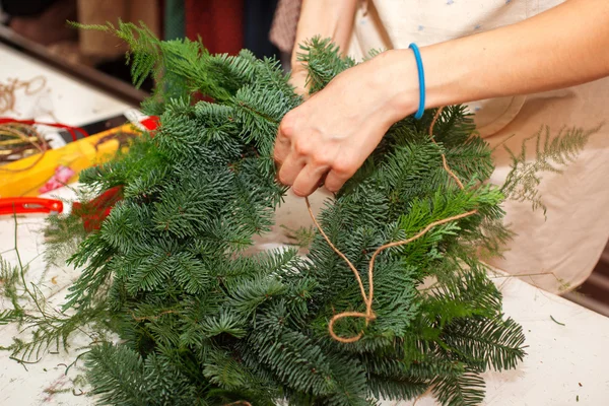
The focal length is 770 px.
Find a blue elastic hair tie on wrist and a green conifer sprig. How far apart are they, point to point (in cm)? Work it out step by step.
Blue elastic hair tie on wrist: pixel (420, 80), depth ~ 58.5 cm
Green conifer sprig: pixel (542, 162), depth ~ 65.7 cm
Offset across the image ~ 12.9 cm
Depth offset = 65.7 - 58.5 = 7.2 cm
Distance = sqrt(offset across the image**2 + depth offset**2) = sqrt(12.9**2 + 7.2**2) = 14.8 cm
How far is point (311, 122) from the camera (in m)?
0.597
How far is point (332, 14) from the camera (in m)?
0.780
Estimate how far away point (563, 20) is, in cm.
56.6
